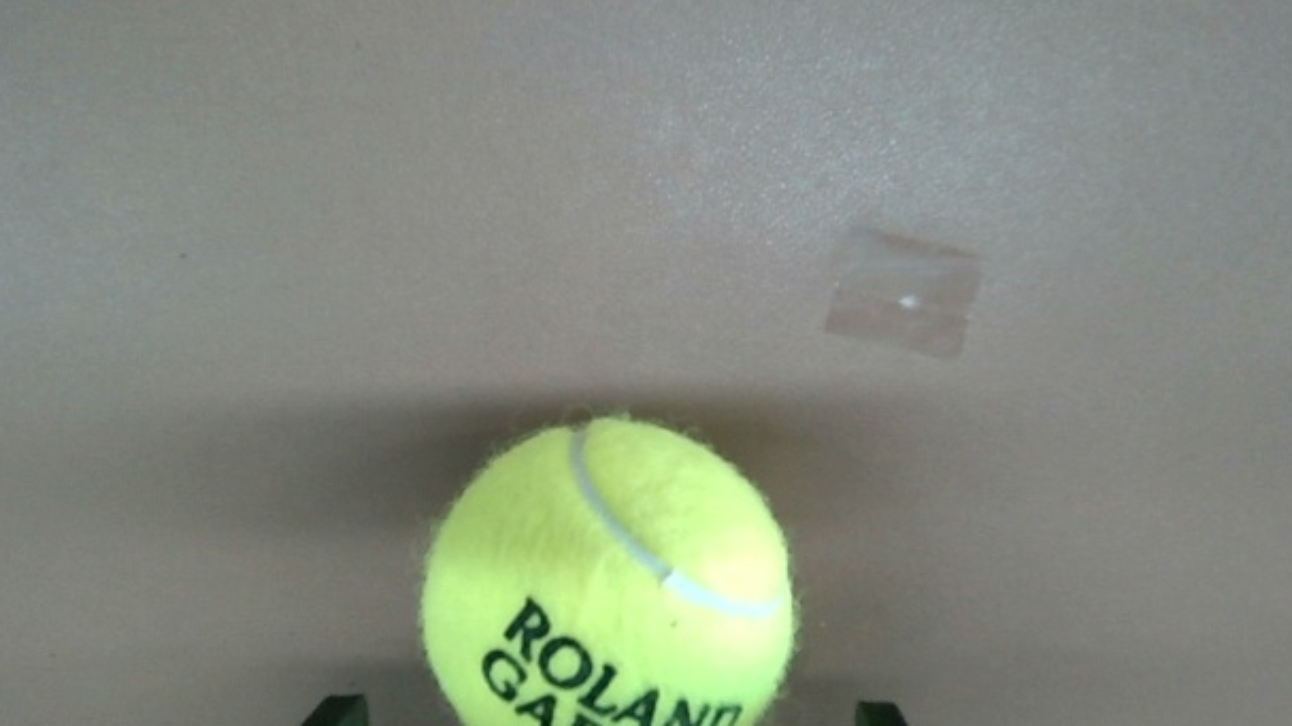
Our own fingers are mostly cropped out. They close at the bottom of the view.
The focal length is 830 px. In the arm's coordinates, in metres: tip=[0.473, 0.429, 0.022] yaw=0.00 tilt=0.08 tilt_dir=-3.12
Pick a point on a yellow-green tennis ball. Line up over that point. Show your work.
Yellow-green tennis ball: pixel (609, 612)
Going straight down, the gripper lands at: (619, 722)
Gap right in the image: about 0.004 m
Gap up in the image: about 0.035 m
Image right, in the arm's axes = (cos(yaw), sin(yaw)) = (cos(0.00), sin(0.00)) = (1.000, 0.000)
Image up, in the arm's axes = (-sin(yaw), cos(yaw)) = (0.000, 1.000)
Move = gap right * image right + gap up * image up = 0.004 * (1.000, 0.000) + 0.035 * (0.000, 1.000) = (0.004, 0.035) m
Goal = tip + move = (0.473, 0.429) + (0.004, 0.035) = (0.477, 0.464) m
Length of the move = sqrt(0.004^2 + 0.035^2) = 0.035 m
Already lined up (within 0.02 m)? 0.035 >= 0.02, so no
